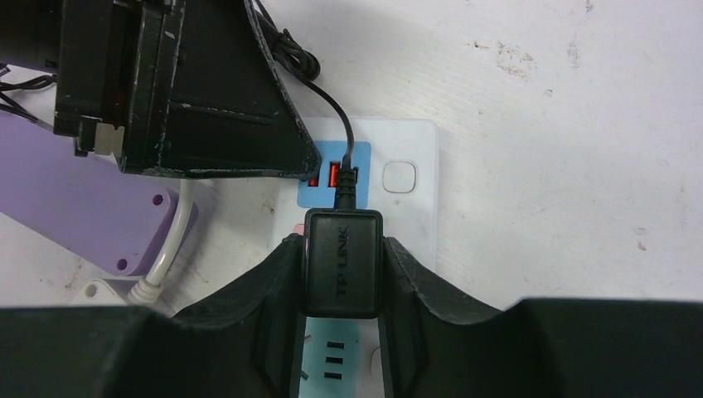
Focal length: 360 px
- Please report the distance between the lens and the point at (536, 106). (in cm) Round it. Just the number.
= 20
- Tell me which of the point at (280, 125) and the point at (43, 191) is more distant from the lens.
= point at (43, 191)
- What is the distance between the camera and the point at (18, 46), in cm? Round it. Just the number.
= 10
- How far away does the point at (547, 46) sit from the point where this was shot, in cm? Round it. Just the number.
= 21
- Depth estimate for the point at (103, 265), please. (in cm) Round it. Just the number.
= 18
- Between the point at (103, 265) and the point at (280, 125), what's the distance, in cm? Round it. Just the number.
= 12
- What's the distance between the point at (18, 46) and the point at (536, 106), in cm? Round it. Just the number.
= 22
